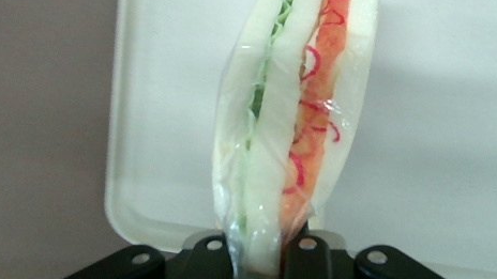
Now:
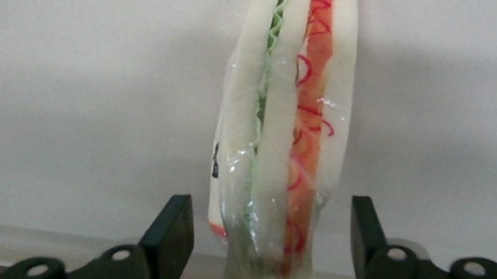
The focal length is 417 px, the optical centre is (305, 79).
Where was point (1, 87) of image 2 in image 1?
[179, 118]
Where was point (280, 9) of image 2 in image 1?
moved
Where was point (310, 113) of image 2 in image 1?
moved
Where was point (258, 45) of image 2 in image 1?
moved
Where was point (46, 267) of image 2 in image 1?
on the gripper
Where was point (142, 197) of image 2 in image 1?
hidden
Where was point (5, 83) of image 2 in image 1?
[183, 116]
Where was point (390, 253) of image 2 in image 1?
on the gripper
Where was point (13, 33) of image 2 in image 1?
[191, 80]
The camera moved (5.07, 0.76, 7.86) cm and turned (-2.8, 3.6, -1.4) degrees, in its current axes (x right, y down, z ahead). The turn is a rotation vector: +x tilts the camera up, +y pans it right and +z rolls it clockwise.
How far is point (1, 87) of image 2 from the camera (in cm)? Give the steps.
Match in image 1: (179, 118)
Lens distortion: small
With the camera's turn undone = (179, 118) rotated by (2.8, -3.6, 1.4) degrees = (150, 95)
Parallax in x = 150 − 1 = 149 px
Pixels from centre = 150 − 305 = -155 px
Depth = (focal length × move right − pixels from centre × move ahead) ÷ parallax = (417 × 5.07 − (-155) × 7.86) ÷ 149 = (2114.19 − (-1218.3)) ÷ 149 = 3332.49 ÷ 149 = 22.4 cm
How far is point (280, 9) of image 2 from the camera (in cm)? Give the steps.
Match in image 1: it moved, so can't triangulate
Estimated depth ≈ 18.5 cm
